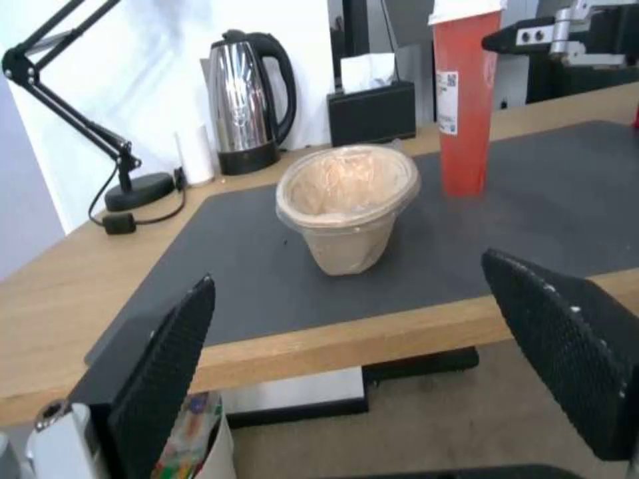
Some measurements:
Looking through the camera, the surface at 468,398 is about 121cm away.
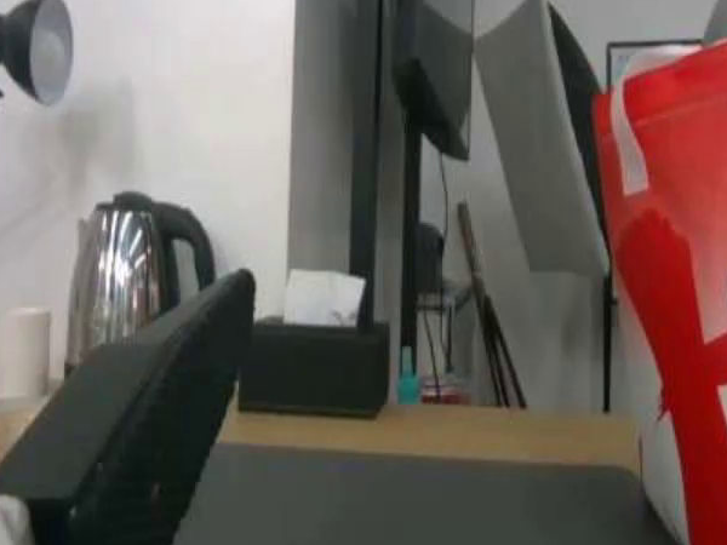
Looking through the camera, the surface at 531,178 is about 203cm away.
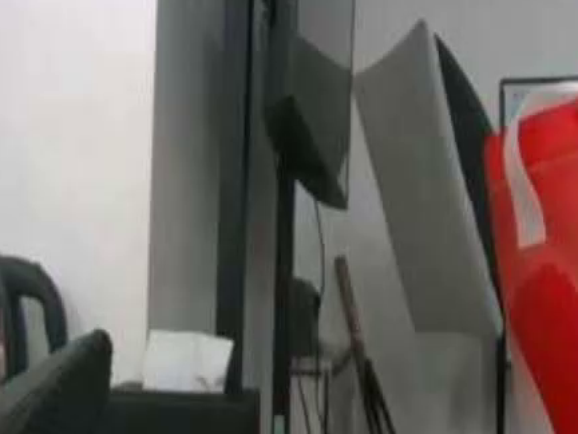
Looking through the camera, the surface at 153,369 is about 91cm away.
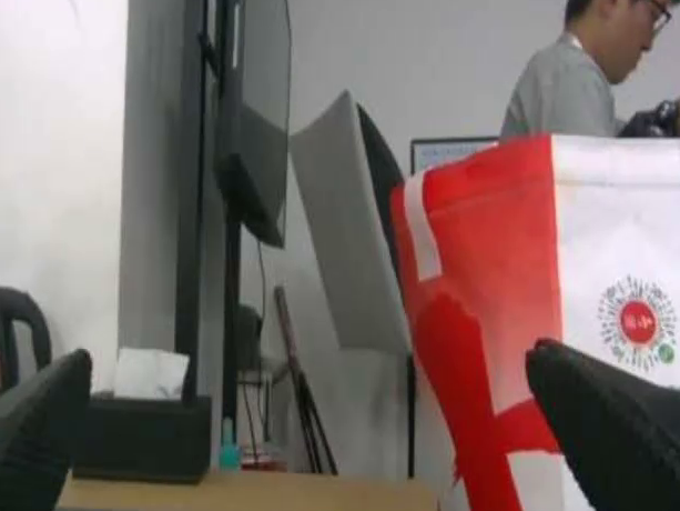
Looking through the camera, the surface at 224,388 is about 154cm away.
